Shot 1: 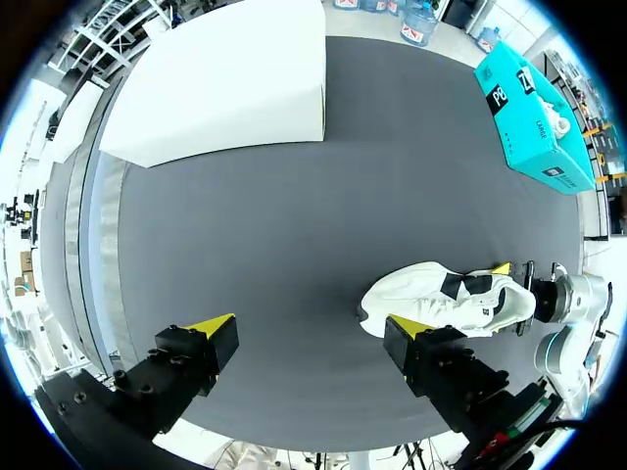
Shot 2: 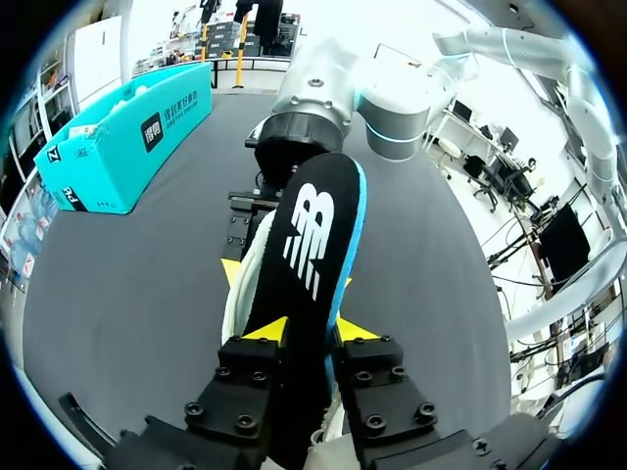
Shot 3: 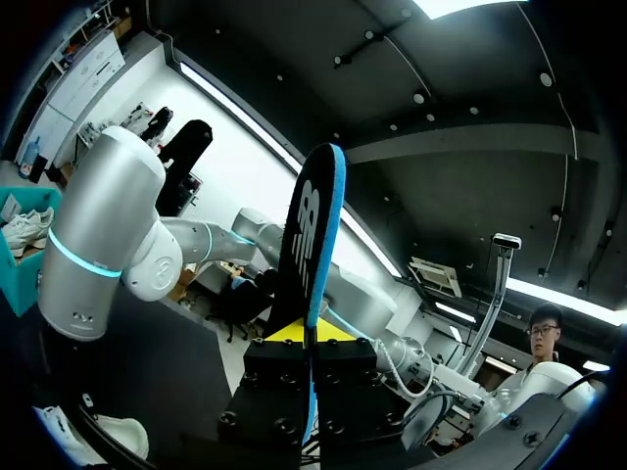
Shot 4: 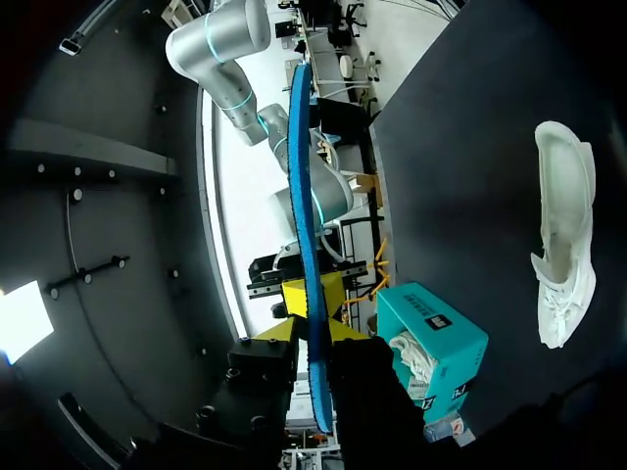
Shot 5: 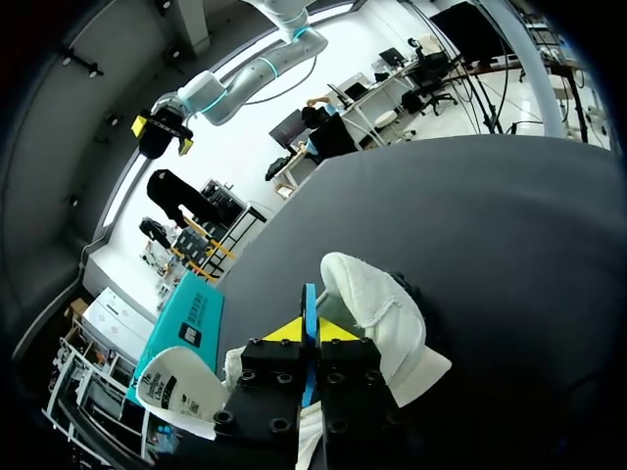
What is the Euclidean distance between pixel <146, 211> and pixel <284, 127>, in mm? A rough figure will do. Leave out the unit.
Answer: 2579
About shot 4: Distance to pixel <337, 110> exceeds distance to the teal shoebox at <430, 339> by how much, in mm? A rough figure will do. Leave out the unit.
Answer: 1648
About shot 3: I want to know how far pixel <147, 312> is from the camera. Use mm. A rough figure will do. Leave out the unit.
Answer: 569
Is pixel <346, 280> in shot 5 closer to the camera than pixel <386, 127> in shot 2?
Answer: yes
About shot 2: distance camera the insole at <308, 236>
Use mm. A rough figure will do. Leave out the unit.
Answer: 105
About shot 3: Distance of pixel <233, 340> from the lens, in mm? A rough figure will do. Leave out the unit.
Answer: 2341
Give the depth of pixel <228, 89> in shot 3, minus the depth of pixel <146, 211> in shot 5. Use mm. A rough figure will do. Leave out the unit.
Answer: -335
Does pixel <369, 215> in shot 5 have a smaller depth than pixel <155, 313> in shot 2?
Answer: no
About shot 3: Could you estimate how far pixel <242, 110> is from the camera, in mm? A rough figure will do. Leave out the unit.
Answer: 2408
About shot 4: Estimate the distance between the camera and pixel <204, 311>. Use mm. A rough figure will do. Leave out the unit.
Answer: 3014
